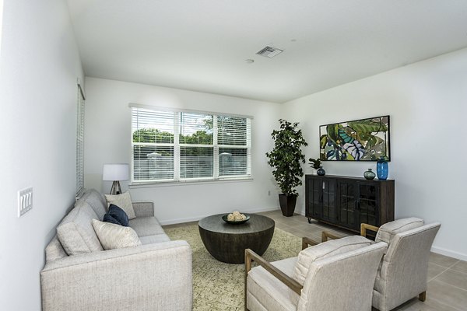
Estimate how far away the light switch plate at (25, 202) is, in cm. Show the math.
Edge pixels: (24, 188), (24, 214)
Actual size ~ 12.5 cm
Size in the image = 214 - 188 = 26 px
Focal length ~ 240 px
Distance = focal length * actual size / size in the image = 240 * 12.5 / 26 = 115.4 cm
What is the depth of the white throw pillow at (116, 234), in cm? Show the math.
Edge pixels: (95, 233), (141, 243)
Actual size ~ 36.6 cm
Size in the image = sqrt((141 - 95)**2 + (243 - 233)**2) = 47 px
Distance = focal length * actual size / size in the image = 240 * 36.6 / 47 = 186.9 cm
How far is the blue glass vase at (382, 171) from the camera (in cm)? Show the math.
Edge pixels: (382, 160), (382, 180)
Actual size ~ 31.8 cm
Size in the image = 180 - 160 = 20 px
Distance = focal length * actual size / size in the image = 240 * 31.8 / 20 = 381.6 cm
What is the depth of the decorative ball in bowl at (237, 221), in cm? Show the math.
Edge pixels: (222, 219), (249, 217)
Actual size ~ 36.1 cm
Size in the image = sqrt((249 - 222)**2 + (219 - 217)**2) = 27 px
Distance = focal length * actual size / size in the image = 240 * 36.1 / 27 = 320.9 cm
